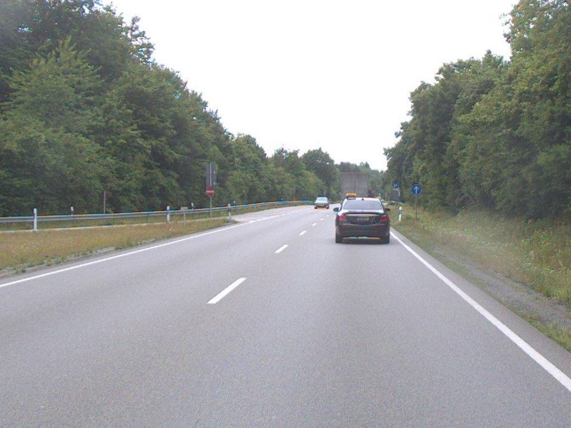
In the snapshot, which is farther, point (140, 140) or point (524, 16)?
point (140, 140)

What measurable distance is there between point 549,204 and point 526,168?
9.39 ft

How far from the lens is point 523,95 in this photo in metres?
31.8

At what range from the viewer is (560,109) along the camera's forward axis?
28.3 meters

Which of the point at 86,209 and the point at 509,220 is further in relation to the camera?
the point at 86,209

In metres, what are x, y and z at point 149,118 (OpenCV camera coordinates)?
(-10.62, -7.16, 73.91)

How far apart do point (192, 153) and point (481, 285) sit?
63.3 meters

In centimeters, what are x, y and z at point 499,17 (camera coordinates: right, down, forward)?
(647, -569, 2740)

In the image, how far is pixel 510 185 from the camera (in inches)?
1401

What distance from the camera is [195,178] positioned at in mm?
80830

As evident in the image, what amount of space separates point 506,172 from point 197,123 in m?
48.8

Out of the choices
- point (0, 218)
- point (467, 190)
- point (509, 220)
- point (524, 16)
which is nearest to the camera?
point (524, 16)

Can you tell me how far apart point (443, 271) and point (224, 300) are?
687cm

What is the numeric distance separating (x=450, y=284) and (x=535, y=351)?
7.17 metres

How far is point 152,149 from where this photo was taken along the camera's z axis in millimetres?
72465

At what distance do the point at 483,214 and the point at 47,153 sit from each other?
2792 cm

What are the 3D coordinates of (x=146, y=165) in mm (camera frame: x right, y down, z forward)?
(-10947, -3695, 74397)

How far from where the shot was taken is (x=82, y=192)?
65.3 m

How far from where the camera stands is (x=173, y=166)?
256ft

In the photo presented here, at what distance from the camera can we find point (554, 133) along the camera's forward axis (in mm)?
29602

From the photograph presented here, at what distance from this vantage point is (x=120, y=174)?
2721 inches

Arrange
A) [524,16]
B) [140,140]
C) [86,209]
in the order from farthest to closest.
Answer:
[140,140] → [86,209] → [524,16]

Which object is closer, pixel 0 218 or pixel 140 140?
pixel 0 218
